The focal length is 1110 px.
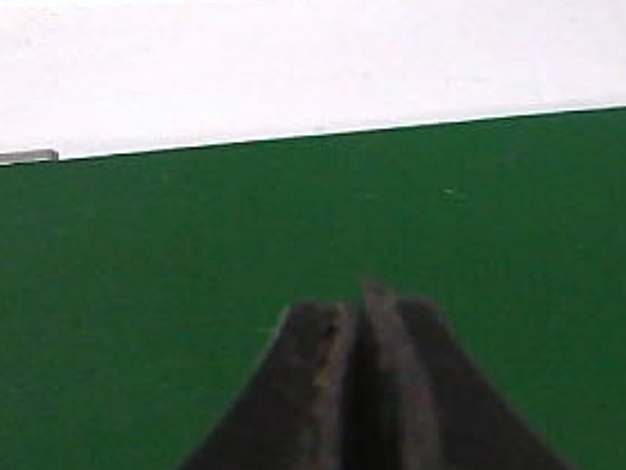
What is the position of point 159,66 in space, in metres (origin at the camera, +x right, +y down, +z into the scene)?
(-0.073, -0.080, 0.522)

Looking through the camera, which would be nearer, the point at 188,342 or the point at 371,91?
the point at 188,342

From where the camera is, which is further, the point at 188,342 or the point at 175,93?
the point at 175,93

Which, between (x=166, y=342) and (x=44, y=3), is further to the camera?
(x=44, y=3)

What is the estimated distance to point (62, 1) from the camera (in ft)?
1.810

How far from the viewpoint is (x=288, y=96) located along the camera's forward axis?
513 millimetres

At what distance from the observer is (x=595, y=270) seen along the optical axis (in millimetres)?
367

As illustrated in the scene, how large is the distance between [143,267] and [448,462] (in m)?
0.288

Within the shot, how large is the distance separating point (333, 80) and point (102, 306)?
0.676 feet

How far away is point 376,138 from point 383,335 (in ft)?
0.967

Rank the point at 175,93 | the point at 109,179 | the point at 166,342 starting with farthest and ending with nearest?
the point at 175,93 → the point at 109,179 → the point at 166,342

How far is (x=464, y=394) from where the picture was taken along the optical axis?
97 mm

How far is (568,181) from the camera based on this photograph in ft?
1.284

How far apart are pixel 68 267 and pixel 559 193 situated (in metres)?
0.169

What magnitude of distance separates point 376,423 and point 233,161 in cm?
28.8

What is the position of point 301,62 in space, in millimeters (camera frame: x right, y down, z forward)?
(-6, -83, 528)

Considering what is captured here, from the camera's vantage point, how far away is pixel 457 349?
4.24 inches

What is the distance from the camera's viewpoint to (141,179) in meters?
0.387

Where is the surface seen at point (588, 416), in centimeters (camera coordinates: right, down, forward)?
(8.1, 5.3, 33.2)

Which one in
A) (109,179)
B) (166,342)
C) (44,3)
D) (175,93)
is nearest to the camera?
(166,342)

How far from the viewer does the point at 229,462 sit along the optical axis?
0.084 m

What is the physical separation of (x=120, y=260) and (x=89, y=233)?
0.053ft

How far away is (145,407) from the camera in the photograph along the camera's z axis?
331mm
